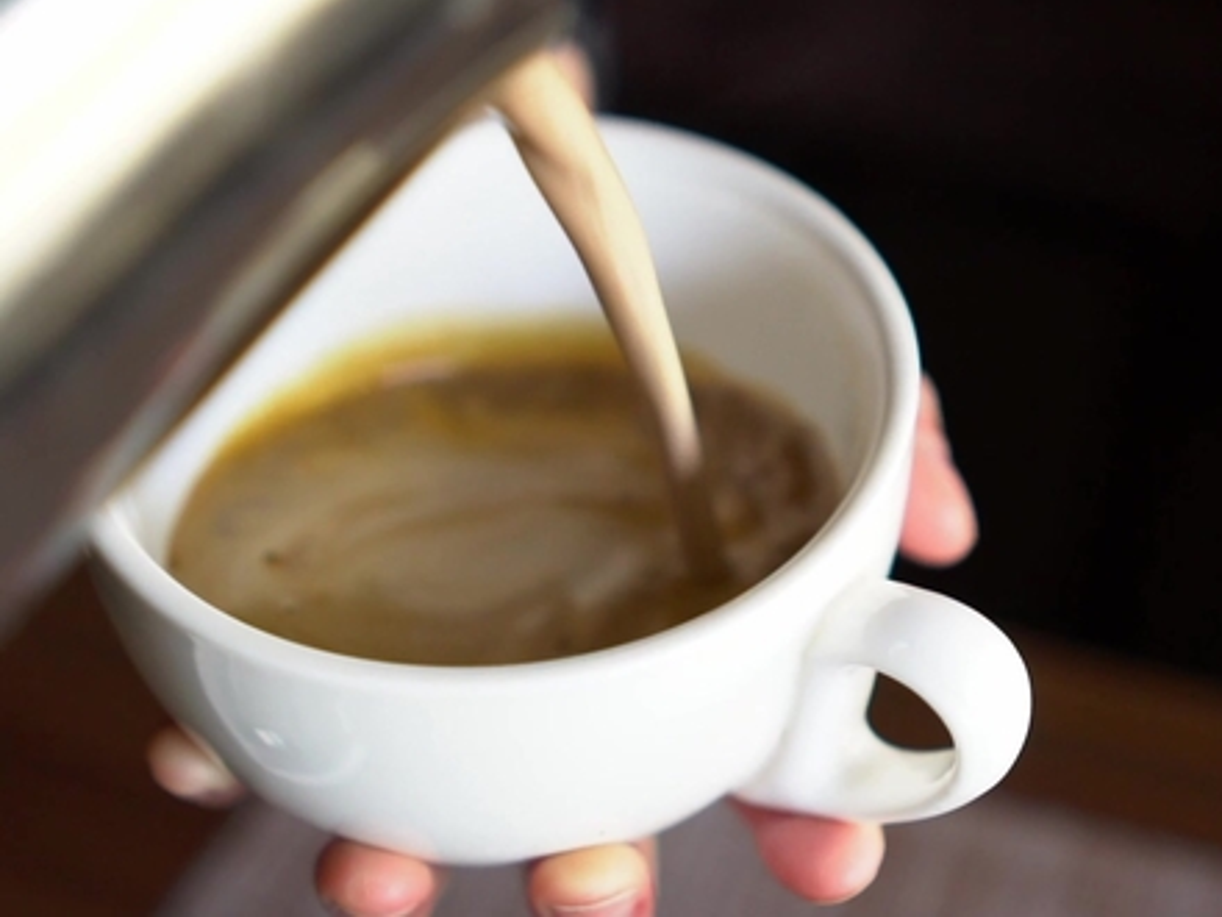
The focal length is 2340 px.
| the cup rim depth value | 264 millimeters |
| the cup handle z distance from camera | 273 millimeters |
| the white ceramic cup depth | 265 millimeters |
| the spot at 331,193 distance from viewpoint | 237 millimeters |
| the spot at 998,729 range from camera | 277 millimeters |
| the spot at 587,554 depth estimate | 333 millimeters |
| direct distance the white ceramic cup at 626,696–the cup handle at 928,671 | 36 millimeters |
